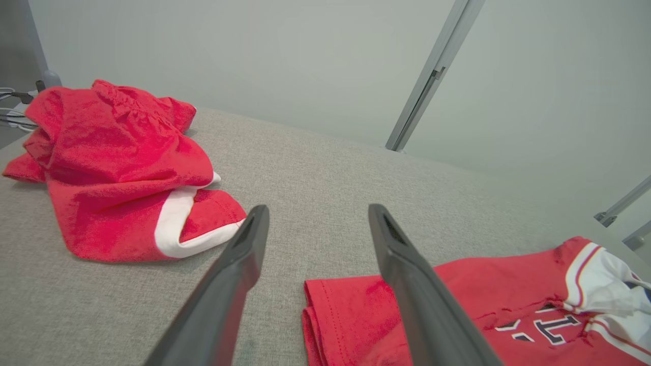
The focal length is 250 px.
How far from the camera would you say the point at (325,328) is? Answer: About 17.8 cm
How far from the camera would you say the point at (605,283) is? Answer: About 27.4 cm
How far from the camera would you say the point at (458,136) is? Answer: About 80.9 cm
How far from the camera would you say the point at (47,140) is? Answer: About 17.5 cm
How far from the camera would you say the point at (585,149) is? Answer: About 83.1 cm
